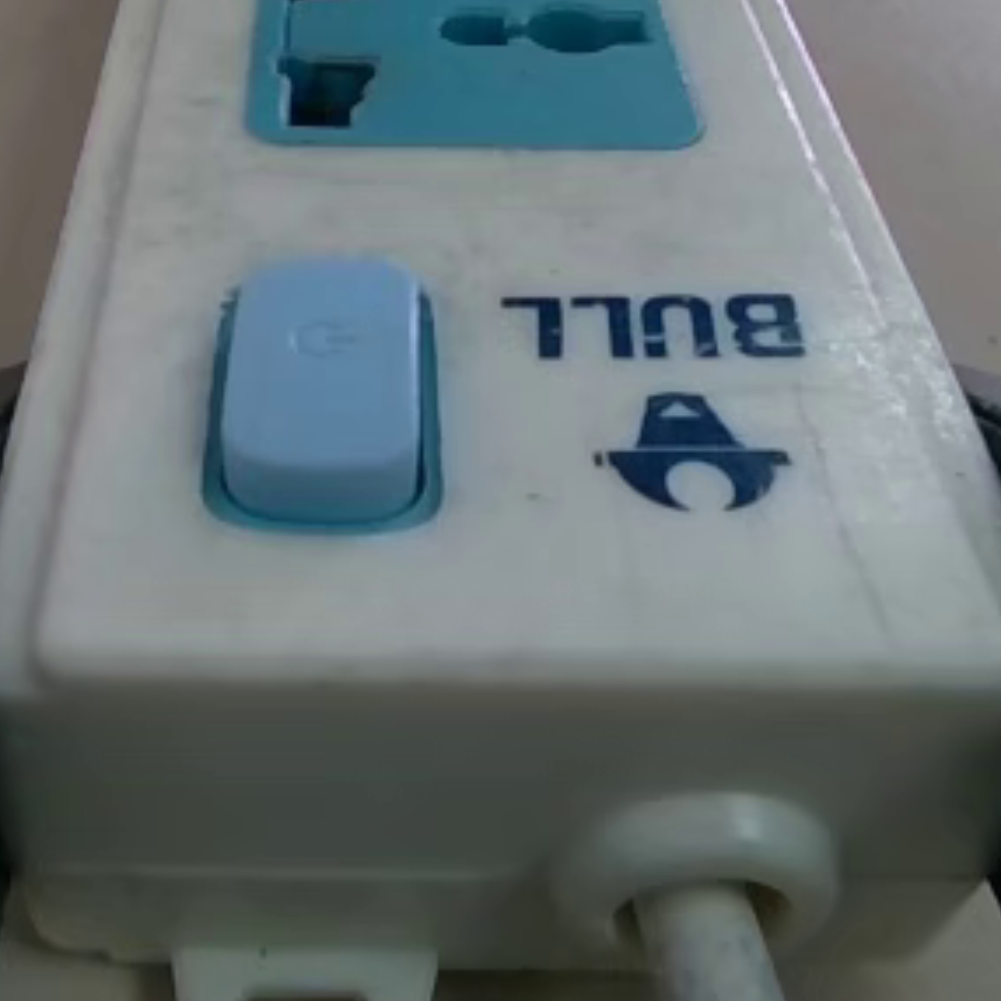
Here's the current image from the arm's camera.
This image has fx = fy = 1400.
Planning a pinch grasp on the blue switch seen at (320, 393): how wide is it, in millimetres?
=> 11
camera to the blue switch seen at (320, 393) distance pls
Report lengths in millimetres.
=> 77
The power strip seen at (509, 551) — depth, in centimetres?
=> 7.2
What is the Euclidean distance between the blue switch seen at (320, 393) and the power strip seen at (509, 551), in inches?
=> 0.5
